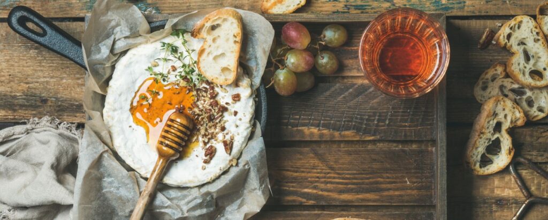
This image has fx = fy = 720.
| the toasted baguette slice at <493, 136>–the cast iron skillet at <73, 45> distance (centimetres) | 34.4 |
| the baked camembert cheese at <160, 97> width estimate (centimetres) | 11.4 |
| the cast iron skillet at <73, 45> depth from viewpoint (centimetres) | 55.5 |
| measured depth of the bunch of grapes at <302, 57> (centimetres) | 55.3 |
| the cast iron skillet at <73, 45> actual length (centimetres) | 21.0 |
